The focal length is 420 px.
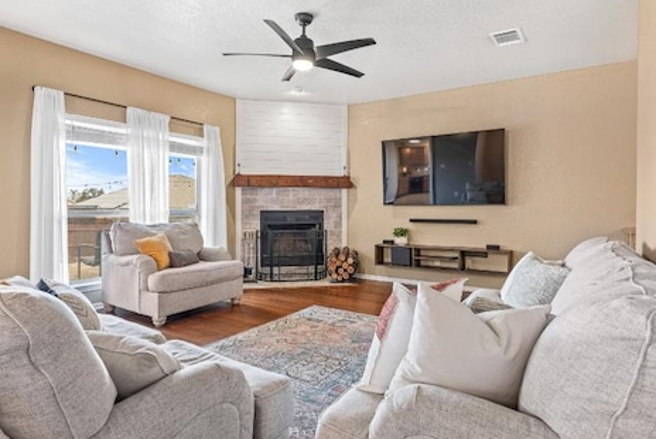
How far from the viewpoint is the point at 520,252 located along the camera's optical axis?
5173mm

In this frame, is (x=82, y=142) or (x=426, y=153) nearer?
(x=82, y=142)

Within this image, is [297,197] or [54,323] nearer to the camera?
[54,323]

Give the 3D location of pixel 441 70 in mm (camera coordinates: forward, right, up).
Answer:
(4775, 1310, 1722)

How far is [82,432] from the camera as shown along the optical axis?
3.38 ft

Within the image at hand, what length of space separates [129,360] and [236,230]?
491 centimetres

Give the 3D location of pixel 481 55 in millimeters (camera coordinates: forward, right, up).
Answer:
(4313, 1596, 1703)

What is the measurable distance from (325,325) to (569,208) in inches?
125

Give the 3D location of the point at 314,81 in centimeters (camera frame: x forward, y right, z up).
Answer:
(520, -17, 174)

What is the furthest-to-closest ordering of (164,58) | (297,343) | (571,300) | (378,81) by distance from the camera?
1. (378,81)
2. (164,58)
3. (297,343)
4. (571,300)

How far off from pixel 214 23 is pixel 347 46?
1.20 m

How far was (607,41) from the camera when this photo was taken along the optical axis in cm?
394

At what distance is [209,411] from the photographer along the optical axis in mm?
1291

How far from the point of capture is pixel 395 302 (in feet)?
4.84

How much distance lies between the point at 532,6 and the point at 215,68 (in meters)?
3.23

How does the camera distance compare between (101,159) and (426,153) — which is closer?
(101,159)

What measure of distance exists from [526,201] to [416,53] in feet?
7.55

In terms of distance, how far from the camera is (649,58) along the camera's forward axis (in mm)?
2277

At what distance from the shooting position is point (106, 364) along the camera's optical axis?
4.02 feet

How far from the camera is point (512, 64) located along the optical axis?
4585 mm

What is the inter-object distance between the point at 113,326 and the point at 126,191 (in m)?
3.02

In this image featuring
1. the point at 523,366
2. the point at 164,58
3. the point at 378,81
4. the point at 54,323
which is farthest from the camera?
the point at 378,81

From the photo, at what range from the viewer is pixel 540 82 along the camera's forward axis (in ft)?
16.2
